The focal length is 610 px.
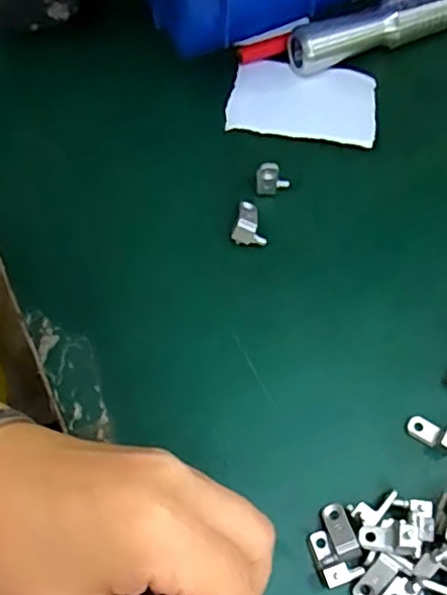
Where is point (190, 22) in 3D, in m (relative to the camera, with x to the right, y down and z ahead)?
(-0.017, -0.144, 0.354)

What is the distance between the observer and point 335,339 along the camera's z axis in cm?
29.2

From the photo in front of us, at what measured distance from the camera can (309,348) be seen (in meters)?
0.29

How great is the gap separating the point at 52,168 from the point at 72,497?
21.3 centimetres

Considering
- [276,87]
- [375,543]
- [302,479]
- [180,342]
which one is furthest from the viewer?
[276,87]

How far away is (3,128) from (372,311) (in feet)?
0.74

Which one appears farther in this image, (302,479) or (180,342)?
(180,342)

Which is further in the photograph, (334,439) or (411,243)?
(411,243)

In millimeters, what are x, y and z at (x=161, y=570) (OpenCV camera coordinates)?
(-20, 86, 181)

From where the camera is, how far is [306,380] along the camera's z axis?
28.4cm

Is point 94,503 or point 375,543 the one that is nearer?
point 94,503

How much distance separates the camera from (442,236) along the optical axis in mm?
319

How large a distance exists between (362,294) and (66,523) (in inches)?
7.16

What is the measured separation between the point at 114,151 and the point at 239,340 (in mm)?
131

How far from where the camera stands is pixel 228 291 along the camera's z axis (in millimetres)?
310

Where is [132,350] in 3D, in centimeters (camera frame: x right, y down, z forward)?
(-4.5, 2.8, 30.9)

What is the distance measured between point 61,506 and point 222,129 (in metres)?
0.23

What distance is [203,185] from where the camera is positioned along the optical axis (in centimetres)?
33.1

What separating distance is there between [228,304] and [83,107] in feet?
0.47

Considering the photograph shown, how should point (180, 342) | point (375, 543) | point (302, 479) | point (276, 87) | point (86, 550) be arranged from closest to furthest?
point (86, 550) < point (375, 543) < point (302, 479) < point (180, 342) < point (276, 87)

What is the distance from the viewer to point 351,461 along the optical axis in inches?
10.42

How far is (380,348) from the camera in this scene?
0.29 meters

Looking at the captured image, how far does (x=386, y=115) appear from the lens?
13.71 inches
